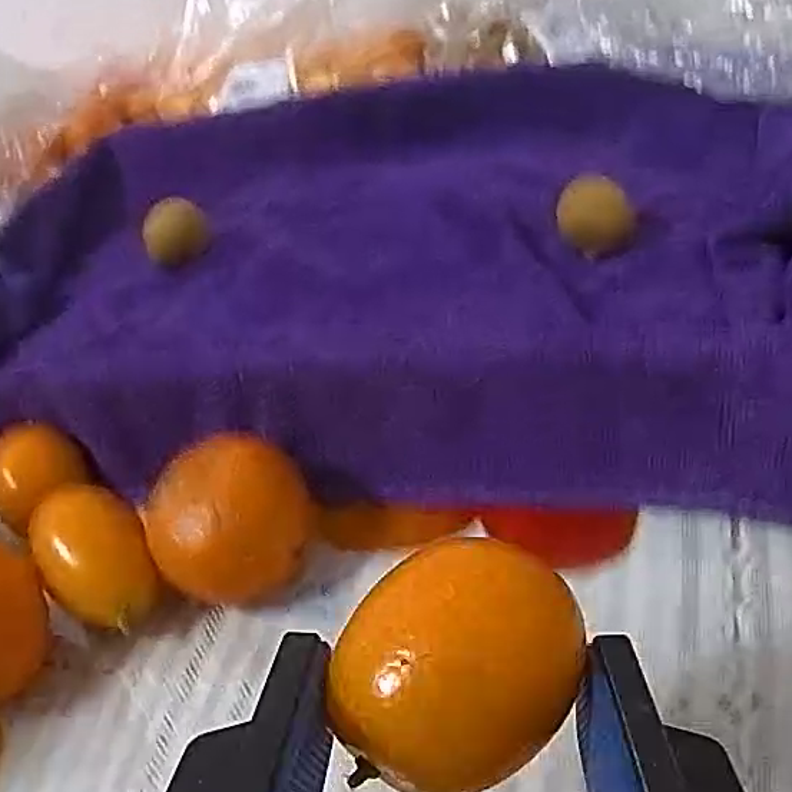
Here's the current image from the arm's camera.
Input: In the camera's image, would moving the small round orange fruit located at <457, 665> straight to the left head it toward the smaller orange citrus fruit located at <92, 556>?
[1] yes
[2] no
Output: [1]
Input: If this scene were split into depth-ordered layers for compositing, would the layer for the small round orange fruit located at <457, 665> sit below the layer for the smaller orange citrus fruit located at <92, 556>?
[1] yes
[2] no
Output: [2]
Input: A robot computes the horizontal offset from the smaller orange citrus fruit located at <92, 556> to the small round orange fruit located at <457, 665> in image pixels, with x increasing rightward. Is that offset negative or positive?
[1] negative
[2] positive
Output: [2]
